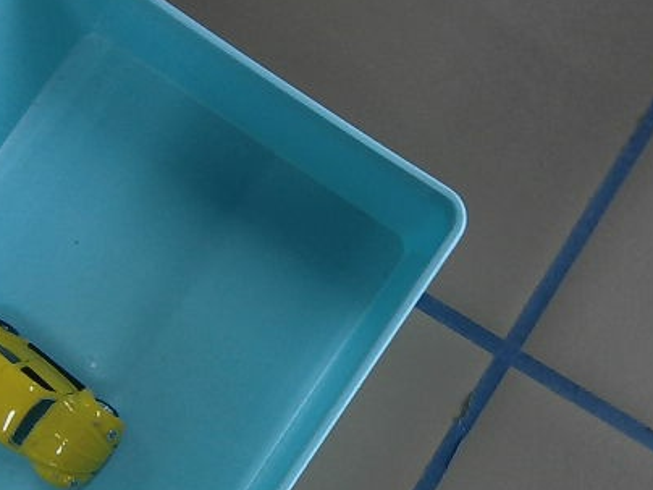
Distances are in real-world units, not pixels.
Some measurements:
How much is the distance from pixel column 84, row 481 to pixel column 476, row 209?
263 millimetres

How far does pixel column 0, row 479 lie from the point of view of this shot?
It's 400 millimetres away.

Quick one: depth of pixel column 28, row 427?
373 millimetres, roughly.

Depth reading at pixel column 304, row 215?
Roughly 424 millimetres.

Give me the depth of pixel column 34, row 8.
About 382 millimetres from the camera.

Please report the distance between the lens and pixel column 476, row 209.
Maybe 428 millimetres.

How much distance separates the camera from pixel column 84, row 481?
The camera is 395 millimetres from pixel column 84, row 481.

